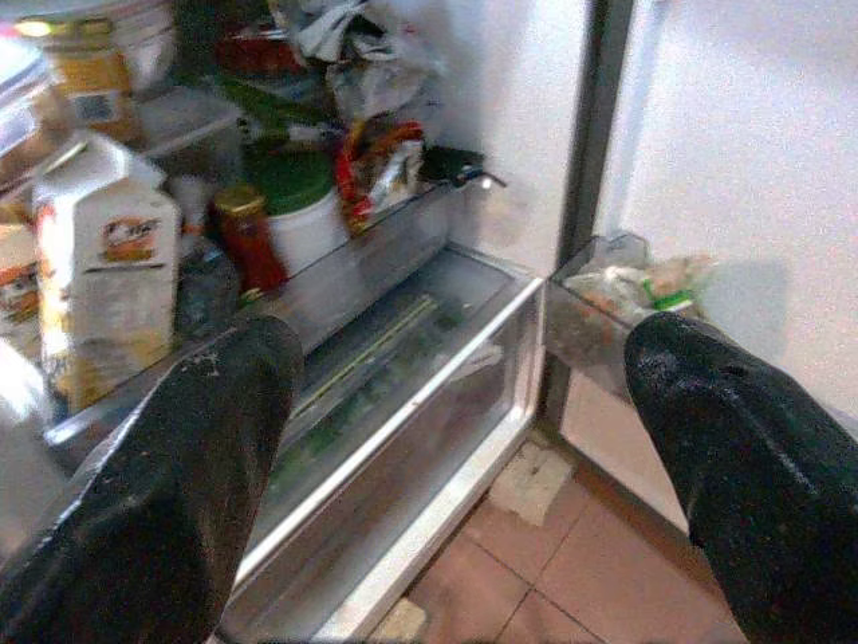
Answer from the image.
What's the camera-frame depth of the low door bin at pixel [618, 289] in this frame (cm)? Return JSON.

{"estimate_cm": 48.9}

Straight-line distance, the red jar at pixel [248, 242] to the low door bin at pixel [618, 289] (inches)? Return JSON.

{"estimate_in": 12.8}

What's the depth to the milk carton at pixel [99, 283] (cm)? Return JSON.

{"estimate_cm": 38.3}

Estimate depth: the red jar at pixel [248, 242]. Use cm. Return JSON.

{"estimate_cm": 47.4}

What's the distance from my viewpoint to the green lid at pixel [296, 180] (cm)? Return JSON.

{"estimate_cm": 50.5}

